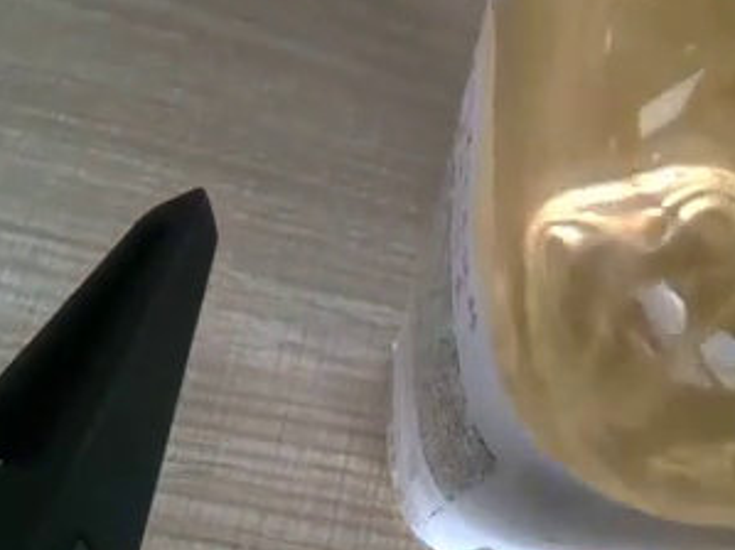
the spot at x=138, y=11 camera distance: 22.1 centimeters
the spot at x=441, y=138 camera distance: 22.0 centimeters
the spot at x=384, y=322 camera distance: 20.5 centimeters
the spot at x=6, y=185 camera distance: 20.5 centimeters
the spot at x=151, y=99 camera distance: 21.5 centimeters
